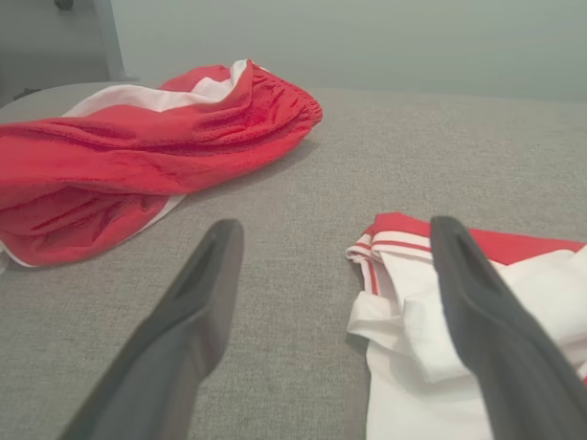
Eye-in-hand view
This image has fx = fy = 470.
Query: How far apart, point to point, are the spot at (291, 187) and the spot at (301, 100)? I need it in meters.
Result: ~0.068 m
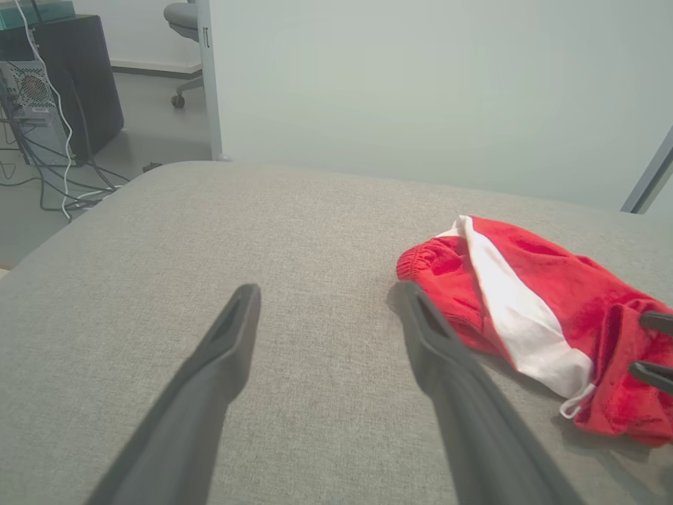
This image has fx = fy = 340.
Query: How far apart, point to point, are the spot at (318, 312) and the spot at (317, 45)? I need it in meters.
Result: ~0.630 m
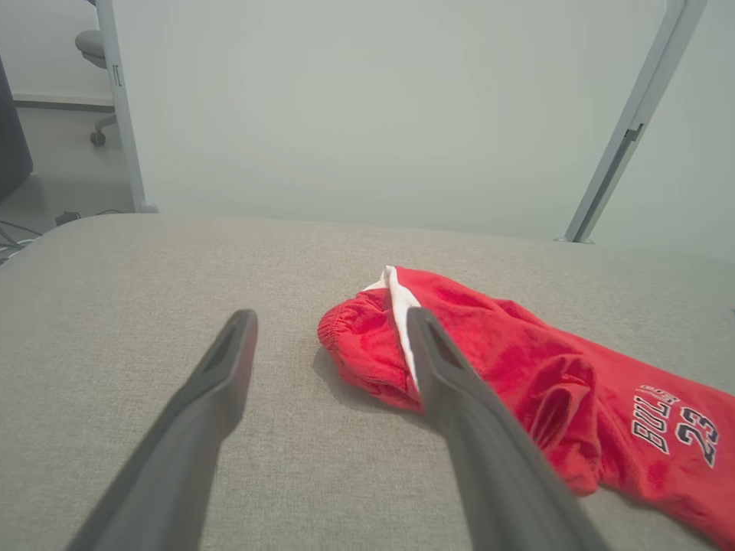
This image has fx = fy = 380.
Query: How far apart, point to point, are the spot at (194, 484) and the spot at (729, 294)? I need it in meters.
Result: ~0.665 m
